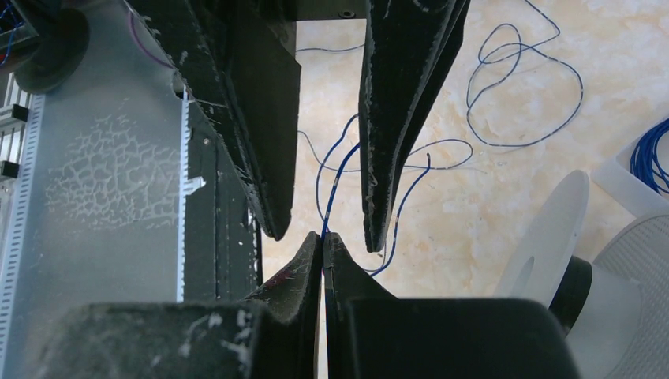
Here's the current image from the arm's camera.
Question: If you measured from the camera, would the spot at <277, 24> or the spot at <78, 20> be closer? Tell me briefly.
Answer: The spot at <277, 24>, by the look of it.

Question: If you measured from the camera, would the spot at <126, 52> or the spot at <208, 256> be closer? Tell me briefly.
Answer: The spot at <208, 256>, by the look of it.

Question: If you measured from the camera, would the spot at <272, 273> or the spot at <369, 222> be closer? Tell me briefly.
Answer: The spot at <369, 222>, by the look of it.

